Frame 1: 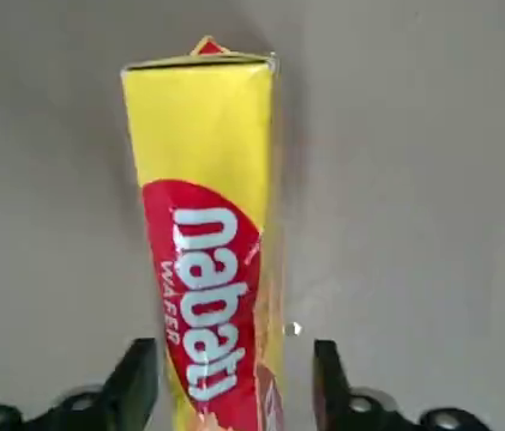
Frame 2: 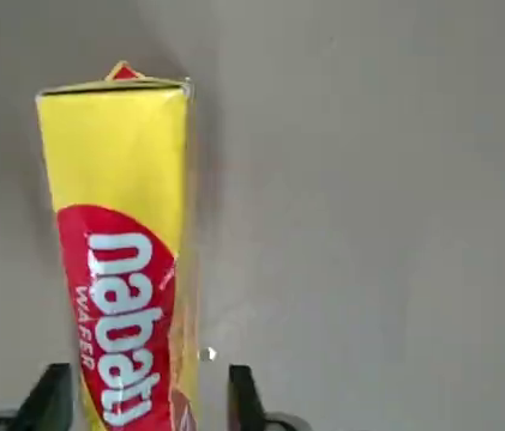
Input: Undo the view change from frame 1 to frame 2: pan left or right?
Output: left
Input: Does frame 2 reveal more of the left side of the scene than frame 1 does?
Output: no
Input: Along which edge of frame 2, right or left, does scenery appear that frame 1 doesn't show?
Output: right
